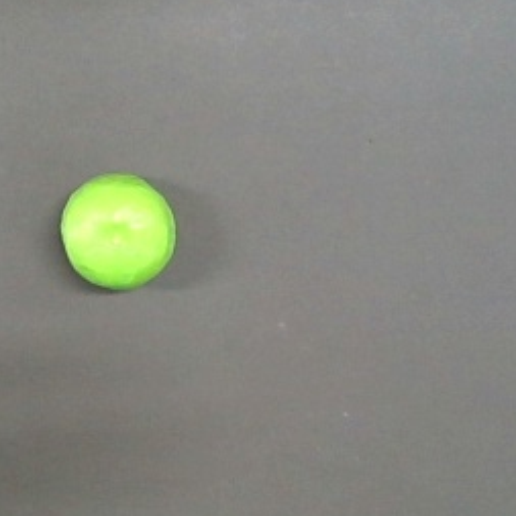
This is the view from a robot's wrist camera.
the apple at (x=117, y=231) - width: 3.0 inches
